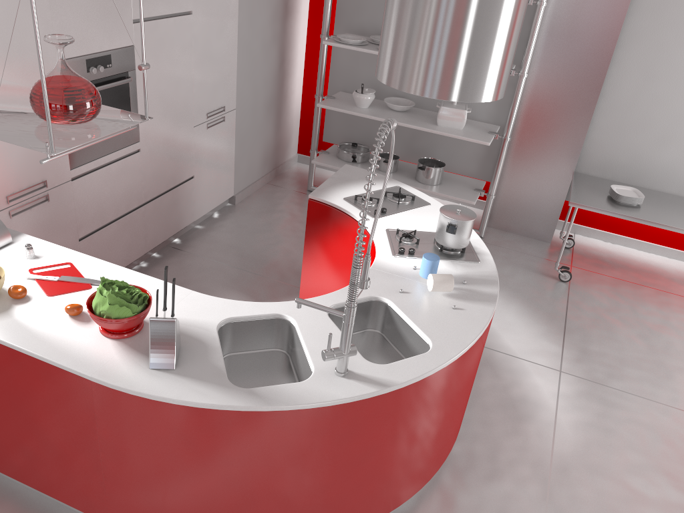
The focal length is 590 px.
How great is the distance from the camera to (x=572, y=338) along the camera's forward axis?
13.3 ft

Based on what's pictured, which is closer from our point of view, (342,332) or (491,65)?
(342,332)

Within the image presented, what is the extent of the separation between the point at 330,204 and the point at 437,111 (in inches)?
88.3

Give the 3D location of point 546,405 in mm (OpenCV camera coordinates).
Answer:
(1184, 866, 3436)

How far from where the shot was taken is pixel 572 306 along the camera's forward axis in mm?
4408

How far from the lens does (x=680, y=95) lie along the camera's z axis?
14.8 ft

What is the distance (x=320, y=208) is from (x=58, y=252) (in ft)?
4.73

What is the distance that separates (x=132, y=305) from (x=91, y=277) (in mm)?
493

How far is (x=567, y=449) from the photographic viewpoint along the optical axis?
316cm

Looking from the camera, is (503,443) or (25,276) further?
(503,443)

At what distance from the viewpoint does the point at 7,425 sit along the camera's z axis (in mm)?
2346

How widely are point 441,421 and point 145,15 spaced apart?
284cm

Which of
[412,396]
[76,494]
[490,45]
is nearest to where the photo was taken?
[412,396]

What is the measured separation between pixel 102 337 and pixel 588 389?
2820 millimetres

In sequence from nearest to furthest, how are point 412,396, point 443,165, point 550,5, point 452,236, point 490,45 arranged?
point 412,396, point 490,45, point 452,236, point 550,5, point 443,165

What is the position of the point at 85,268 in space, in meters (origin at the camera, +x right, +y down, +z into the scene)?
(-1.11, 0.05, 2.55)

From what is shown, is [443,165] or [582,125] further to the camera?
[443,165]

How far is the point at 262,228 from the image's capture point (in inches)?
194

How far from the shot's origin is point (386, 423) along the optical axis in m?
2.22

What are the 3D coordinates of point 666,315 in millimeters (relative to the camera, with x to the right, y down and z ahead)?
(2439, 445, 4455)

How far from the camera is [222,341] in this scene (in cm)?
239

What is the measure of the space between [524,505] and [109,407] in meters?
1.95

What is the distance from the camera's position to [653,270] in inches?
200
